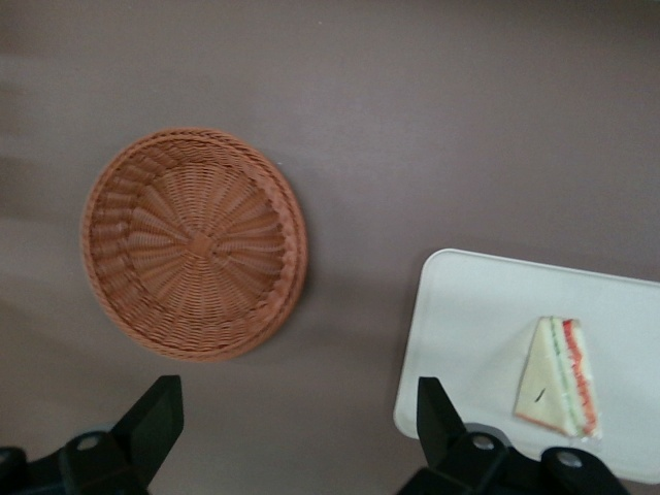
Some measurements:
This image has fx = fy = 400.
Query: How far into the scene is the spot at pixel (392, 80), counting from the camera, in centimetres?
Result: 50.3 centimetres.
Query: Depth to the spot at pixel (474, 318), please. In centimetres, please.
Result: 52.8 centimetres.
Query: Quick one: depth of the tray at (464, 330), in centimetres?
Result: 53.1 centimetres.
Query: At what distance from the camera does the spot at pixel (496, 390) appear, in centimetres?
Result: 53.7 centimetres.
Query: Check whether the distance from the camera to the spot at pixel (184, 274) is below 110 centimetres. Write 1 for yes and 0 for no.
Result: 1
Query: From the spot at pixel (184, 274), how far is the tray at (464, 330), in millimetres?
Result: 384 millimetres.
